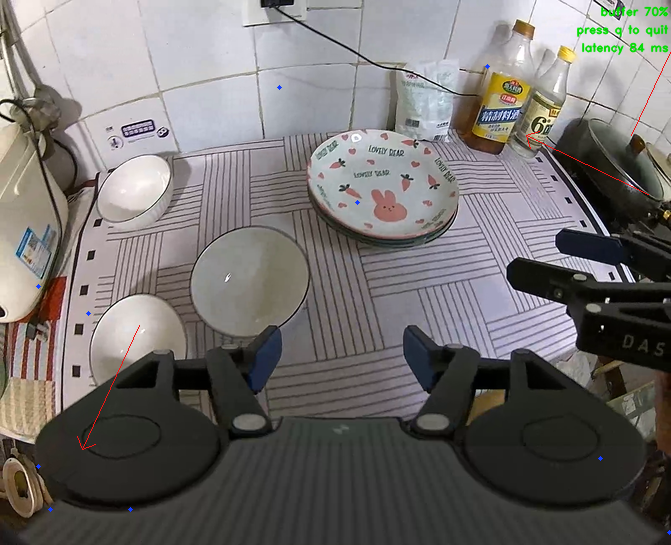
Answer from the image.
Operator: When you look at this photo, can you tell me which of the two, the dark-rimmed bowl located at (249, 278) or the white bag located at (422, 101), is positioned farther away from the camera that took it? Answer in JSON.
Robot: {"answer": "white bag"}
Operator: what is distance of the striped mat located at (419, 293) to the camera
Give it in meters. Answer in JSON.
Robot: {"answer_m": 0.357}
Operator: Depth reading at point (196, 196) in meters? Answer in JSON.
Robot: {"answer_m": 0.412}
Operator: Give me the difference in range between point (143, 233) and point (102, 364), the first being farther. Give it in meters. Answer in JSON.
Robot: {"answer_m": 0.135}
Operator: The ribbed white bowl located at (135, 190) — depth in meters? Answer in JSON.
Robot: {"answer_m": 0.384}
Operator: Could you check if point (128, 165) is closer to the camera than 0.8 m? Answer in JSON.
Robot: {"answer": true}
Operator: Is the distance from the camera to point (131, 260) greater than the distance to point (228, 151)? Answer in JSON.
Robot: {"answer": false}
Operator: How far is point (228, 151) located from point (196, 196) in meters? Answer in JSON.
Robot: {"answer_m": 0.101}
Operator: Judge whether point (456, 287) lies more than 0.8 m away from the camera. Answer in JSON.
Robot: {"answer": false}
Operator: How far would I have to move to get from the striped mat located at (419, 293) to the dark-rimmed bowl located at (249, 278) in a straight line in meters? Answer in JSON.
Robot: {"answer_m": 0.194}
